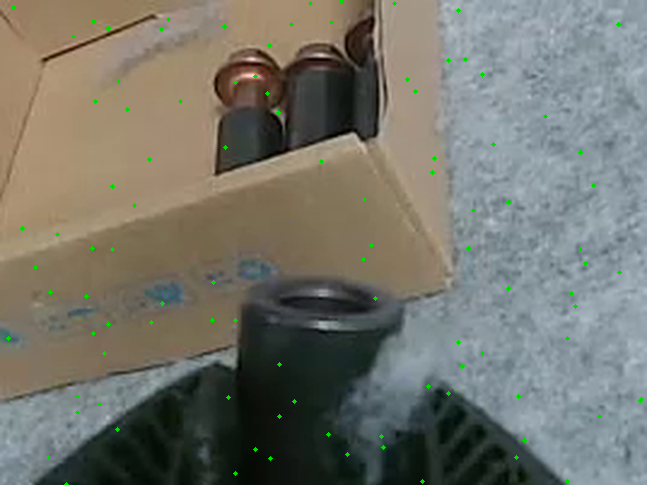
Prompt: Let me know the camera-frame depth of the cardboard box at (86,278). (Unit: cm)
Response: 23.9 cm.

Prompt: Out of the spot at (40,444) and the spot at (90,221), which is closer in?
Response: The spot at (90,221).

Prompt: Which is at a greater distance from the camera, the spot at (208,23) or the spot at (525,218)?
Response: The spot at (208,23).

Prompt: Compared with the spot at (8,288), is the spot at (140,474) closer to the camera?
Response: Yes.

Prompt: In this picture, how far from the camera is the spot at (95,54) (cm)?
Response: 37.2 cm.

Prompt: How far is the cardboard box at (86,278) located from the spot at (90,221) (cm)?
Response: 1.8 cm.

